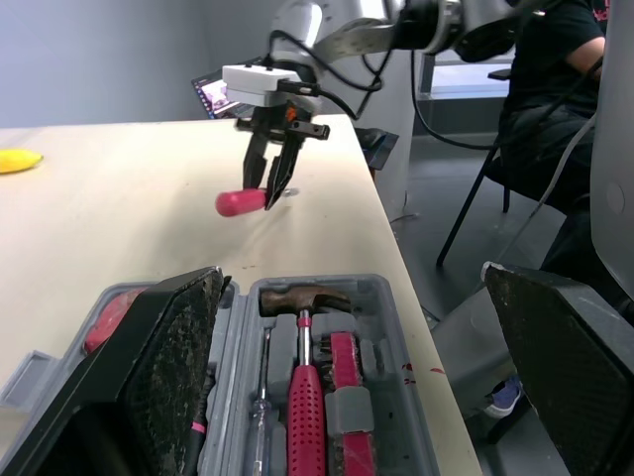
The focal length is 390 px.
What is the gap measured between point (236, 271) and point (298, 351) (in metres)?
0.13

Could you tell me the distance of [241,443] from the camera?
8.93 inches

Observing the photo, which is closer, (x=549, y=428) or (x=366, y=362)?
(x=549, y=428)

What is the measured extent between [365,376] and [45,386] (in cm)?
21.2

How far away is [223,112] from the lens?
997mm

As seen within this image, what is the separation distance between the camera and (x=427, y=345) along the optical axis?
0.30 meters

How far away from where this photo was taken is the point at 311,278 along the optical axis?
1.104 feet

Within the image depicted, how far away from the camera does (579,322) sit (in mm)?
68

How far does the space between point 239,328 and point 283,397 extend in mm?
66

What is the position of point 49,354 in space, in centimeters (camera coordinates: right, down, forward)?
(-20.6, 8.2, 29.1)

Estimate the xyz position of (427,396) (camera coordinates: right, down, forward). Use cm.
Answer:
(7.1, 10.2, 26.3)

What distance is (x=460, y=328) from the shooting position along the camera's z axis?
443mm

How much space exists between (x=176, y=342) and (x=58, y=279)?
377 mm

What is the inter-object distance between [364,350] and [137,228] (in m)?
0.31

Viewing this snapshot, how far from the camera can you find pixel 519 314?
88mm

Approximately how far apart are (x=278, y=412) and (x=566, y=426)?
0.661ft

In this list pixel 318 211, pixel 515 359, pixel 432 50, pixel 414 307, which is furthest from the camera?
pixel 318 211

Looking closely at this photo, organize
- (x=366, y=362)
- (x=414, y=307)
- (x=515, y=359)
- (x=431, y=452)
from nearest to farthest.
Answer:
1. (x=515, y=359)
2. (x=431, y=452)
3. (x=366, y=362)
4. (x=414, y=307)

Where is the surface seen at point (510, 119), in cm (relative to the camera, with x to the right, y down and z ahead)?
(51.3, -34.1, 105.1)

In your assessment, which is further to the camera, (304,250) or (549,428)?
(304,250)

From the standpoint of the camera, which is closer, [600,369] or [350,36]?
[600,369]

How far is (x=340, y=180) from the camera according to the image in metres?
0.52

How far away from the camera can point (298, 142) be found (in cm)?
37.5
